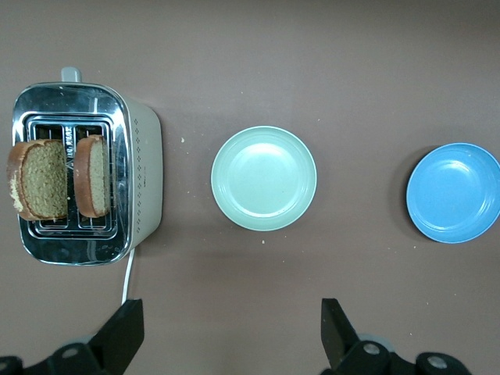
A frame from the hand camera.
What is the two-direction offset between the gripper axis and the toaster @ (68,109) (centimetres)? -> 22.9 centimetres to the left, 14.7 centimetres up.
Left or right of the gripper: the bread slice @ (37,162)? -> Left.
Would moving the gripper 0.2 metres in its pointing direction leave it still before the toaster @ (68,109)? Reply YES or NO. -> YES.
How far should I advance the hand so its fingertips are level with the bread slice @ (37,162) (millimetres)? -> 219 millimetres.
